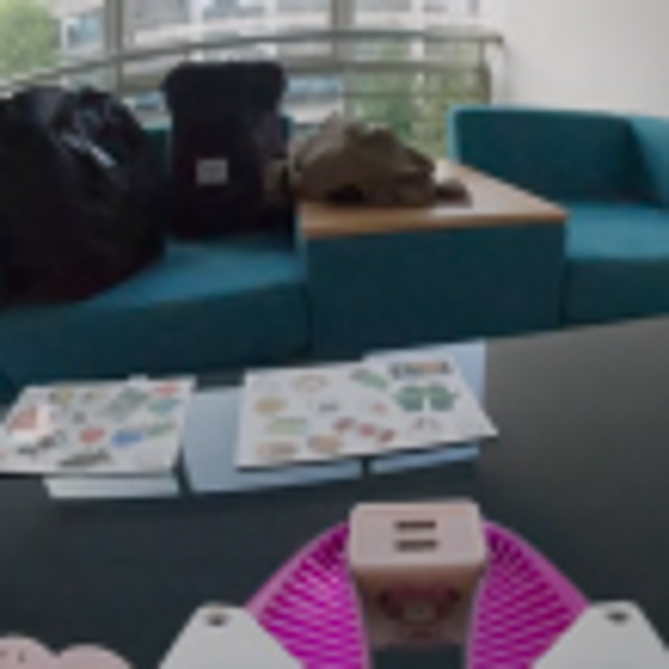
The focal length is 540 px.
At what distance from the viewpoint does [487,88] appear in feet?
8.829

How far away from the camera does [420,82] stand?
2.680 metres

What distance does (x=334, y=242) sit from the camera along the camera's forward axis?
2.768 feet

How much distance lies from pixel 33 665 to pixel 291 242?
967 mm

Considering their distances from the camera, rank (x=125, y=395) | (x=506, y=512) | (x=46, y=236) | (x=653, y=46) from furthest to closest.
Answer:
1. (x=653, y=46)
2. (x=46, y=236)
3. (x=125, y=395)
4. (x=506, y=512)

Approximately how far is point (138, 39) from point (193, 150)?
6.547ft

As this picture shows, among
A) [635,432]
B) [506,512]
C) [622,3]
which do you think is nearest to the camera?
[506,512]

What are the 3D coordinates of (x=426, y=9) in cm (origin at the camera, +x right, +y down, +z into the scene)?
(45.8, -179.4, 254.5)

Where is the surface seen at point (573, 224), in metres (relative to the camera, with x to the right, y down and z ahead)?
(0.548, -0.255, 1.136)

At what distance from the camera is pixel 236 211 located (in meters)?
1.203

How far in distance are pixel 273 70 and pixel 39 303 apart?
2.640ft

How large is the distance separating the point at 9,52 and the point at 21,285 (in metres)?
2.604

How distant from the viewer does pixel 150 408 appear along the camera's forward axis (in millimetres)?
500

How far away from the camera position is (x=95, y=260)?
0.890 m

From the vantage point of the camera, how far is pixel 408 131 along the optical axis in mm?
2795

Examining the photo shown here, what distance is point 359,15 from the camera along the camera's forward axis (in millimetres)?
2556

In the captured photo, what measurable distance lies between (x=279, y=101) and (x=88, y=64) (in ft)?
6.627

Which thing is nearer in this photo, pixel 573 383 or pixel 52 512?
pixel 52 512

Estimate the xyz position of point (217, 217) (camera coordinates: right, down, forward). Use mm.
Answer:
(-275, -266, 1209)

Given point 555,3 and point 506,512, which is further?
point 555,3

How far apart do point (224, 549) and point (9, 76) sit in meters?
3.338

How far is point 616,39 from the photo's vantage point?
1.488 metres

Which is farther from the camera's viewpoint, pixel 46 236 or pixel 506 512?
pixel 46 236
